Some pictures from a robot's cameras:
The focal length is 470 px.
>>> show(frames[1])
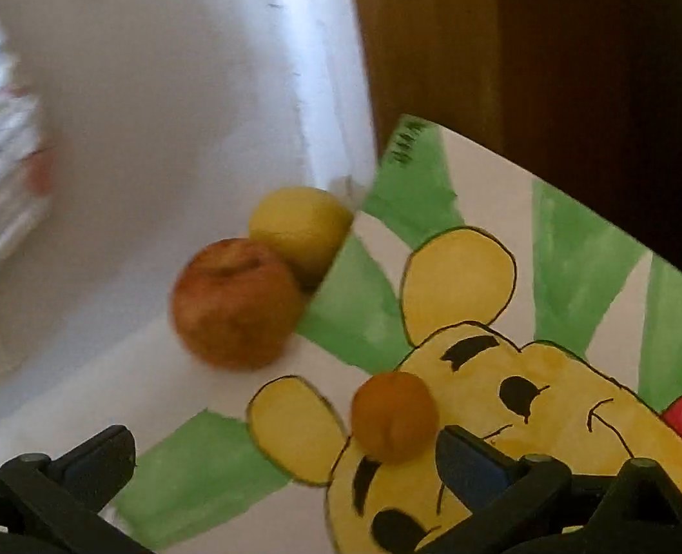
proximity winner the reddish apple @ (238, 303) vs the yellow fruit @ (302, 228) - the reddish apple
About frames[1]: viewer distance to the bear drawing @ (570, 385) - 0.198 m
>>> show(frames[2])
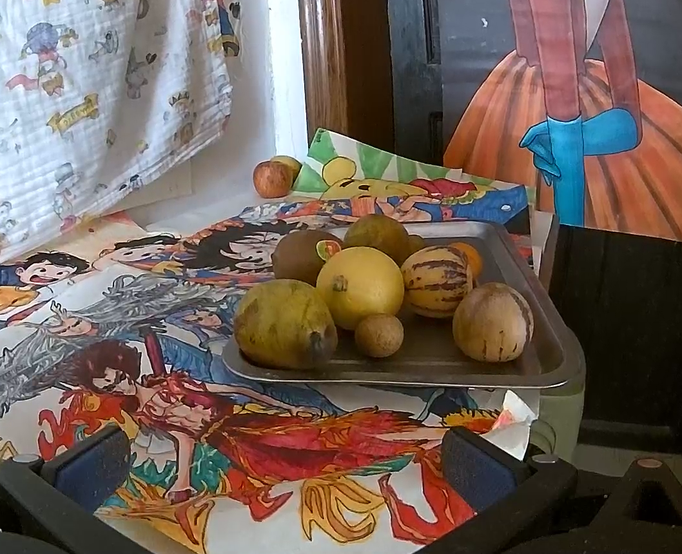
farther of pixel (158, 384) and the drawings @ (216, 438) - pixel (158, 384)
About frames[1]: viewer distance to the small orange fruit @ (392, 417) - 0.189 m
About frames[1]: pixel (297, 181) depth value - 0.317 m
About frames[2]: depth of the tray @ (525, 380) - 0.243 m
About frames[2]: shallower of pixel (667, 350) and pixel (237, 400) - pixel (237, 400)
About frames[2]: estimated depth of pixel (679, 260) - 0.870 m
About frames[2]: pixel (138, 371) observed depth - 0.254 m
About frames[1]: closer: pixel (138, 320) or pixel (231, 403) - pixel (231, 403)
